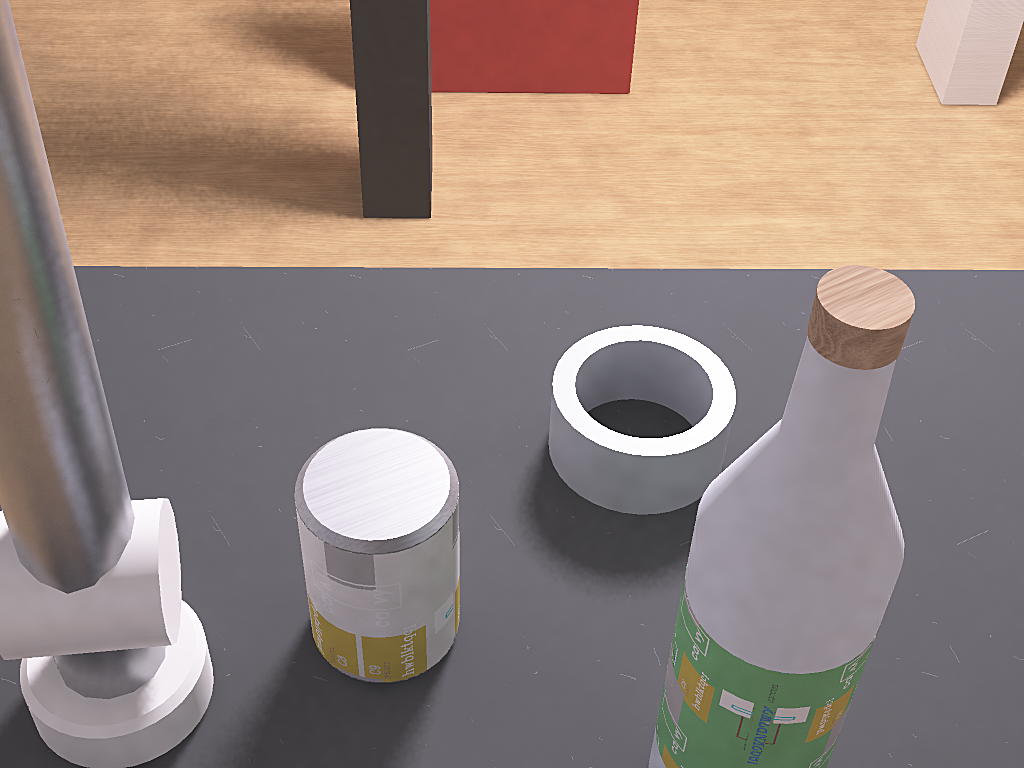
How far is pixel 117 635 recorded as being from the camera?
570 mm

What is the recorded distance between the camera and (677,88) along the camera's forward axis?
7.681 ft

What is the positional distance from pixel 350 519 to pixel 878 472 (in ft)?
0.78

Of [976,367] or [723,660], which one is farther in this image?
[976,367]

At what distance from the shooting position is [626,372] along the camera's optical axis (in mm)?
791

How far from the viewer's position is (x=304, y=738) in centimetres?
64.3

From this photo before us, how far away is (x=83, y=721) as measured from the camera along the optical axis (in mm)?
607

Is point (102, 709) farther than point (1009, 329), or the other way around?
point (1009, 329)

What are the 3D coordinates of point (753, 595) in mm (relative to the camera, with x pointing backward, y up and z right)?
(-478, -74, 85)

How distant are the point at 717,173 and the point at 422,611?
1.65m

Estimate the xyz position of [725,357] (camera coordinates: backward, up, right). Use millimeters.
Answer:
(-835, 16, 131)

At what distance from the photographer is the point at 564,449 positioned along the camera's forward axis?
0.74m

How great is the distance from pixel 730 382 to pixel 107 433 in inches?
13.99

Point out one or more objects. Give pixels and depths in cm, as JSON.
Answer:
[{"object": "bottle", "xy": [793, 554], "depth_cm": 46.7}]

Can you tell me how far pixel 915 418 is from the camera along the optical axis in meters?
0.80

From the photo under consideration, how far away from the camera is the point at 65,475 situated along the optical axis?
0.52 m

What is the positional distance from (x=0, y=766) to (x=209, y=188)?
61.88 inches

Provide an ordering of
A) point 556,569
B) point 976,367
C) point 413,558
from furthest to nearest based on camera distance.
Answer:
point 976,367 > point 556,569 > point 413,558
